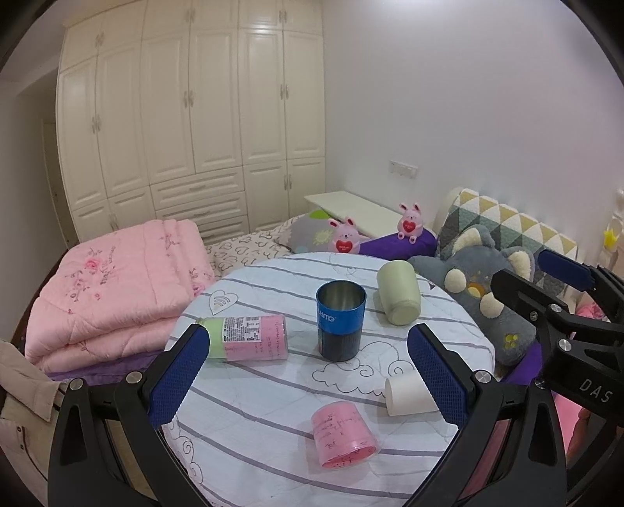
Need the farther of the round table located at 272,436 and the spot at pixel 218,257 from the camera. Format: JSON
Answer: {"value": "spot at pixel 218,257"}
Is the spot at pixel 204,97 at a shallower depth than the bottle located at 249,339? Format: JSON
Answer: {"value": false}
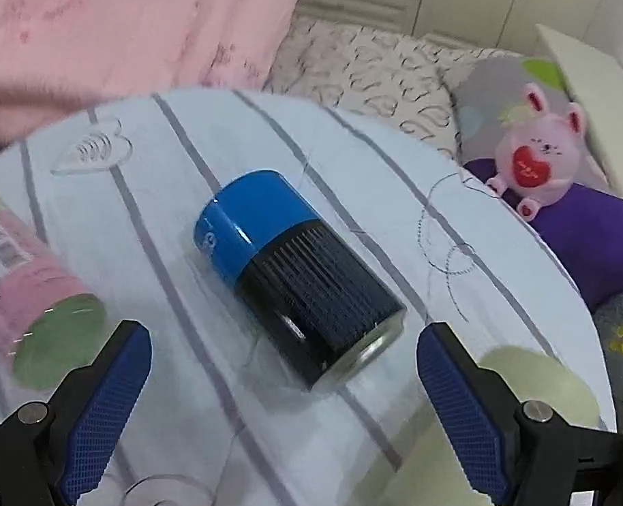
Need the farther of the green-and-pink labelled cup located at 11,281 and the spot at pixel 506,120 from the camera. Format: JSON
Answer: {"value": "spot at pixel 506,120"}
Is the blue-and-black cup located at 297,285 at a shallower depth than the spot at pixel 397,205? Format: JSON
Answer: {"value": true}
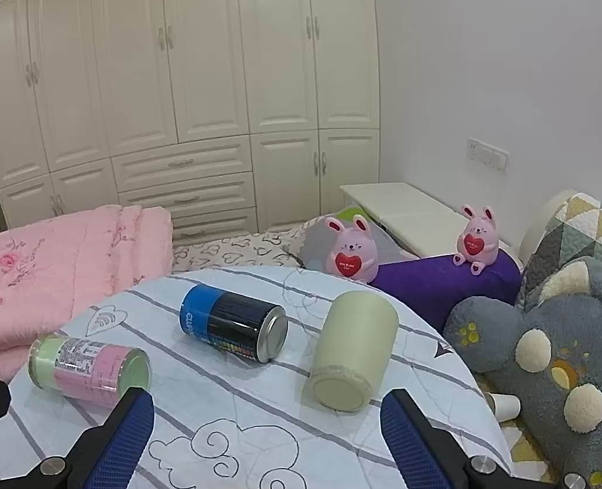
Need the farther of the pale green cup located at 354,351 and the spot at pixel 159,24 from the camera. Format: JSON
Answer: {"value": "spot at pixel 159,24"}
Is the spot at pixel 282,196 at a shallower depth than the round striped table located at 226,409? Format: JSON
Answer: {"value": false}
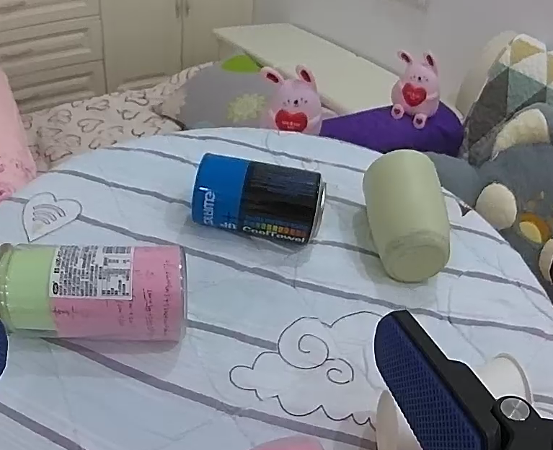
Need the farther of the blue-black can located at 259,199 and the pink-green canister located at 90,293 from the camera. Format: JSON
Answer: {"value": "blue-black can"}
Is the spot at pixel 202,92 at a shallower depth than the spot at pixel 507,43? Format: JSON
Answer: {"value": false}
